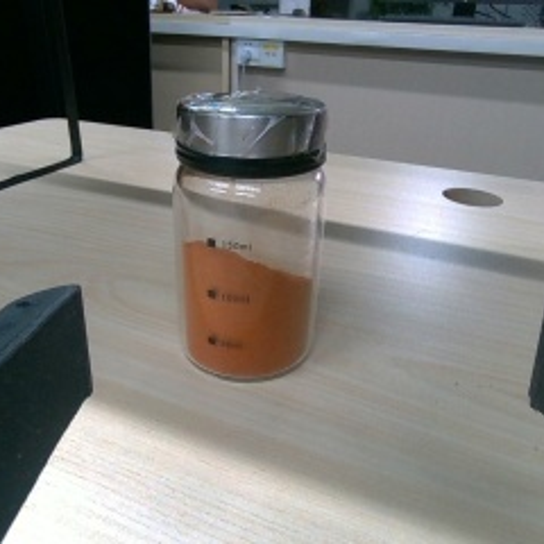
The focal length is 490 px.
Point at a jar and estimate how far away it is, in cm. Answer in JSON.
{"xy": [250, 148], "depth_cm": 17.0}
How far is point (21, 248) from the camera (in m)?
0.326
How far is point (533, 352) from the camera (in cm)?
24.9
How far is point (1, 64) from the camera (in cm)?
108.1
